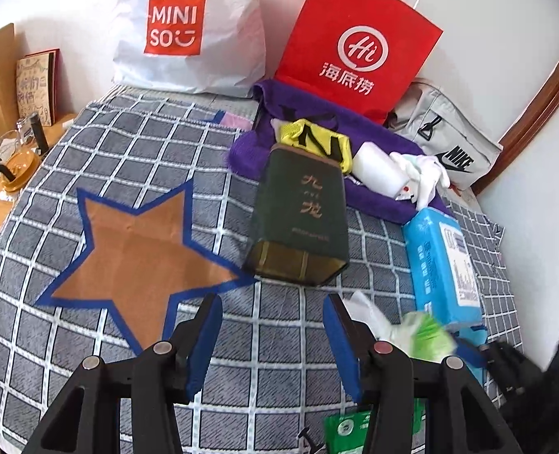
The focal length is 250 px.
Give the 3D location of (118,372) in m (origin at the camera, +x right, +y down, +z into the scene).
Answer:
(-0.054, 0.049, 0.062)

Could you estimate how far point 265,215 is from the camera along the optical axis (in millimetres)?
192

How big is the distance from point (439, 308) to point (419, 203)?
0.608 feet

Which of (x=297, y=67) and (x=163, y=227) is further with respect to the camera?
(x=297, y=67)

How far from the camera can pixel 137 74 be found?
0.297m

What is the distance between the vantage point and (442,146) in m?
0.436

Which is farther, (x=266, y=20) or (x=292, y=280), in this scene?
(x=266, y=20)

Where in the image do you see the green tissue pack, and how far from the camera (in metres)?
(424, 333), 0.169 metres

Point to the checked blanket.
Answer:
[51, 278]

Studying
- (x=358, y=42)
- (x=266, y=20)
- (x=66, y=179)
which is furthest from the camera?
(x=266, y=20)

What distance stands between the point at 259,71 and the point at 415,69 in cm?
27.6

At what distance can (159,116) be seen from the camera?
0.958 ft

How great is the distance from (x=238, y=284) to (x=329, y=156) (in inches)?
8.24

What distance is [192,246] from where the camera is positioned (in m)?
0.217

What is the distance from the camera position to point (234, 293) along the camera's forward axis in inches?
8.24

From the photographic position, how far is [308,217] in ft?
0.658

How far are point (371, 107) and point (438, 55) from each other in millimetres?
263

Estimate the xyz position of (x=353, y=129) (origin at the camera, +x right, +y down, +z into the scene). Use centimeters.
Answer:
(13.8, -18.1, 42.9)

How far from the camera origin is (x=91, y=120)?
0.247 meters
